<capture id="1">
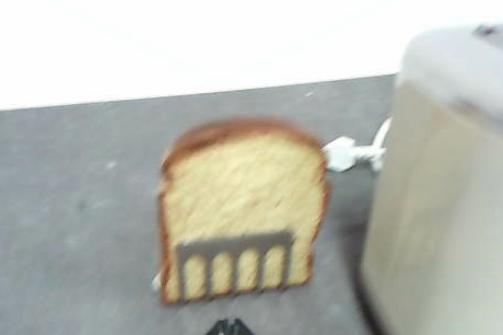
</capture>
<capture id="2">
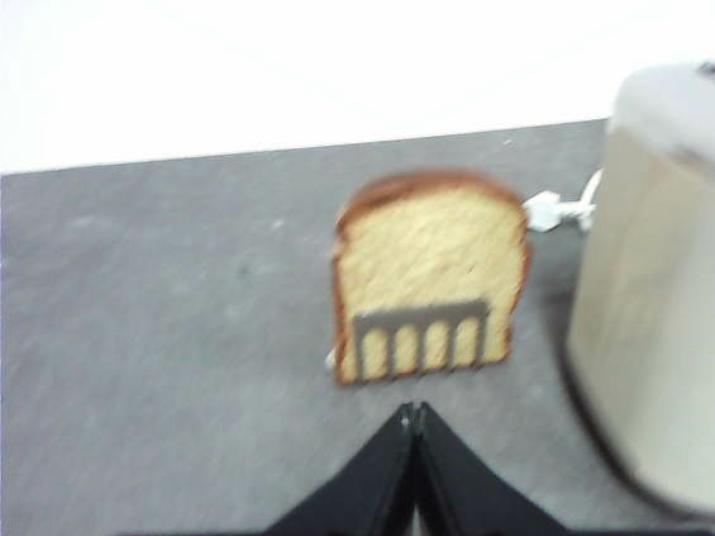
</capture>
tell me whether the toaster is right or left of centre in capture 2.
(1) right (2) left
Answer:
(1)
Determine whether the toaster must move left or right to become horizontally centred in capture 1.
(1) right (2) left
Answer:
(2)
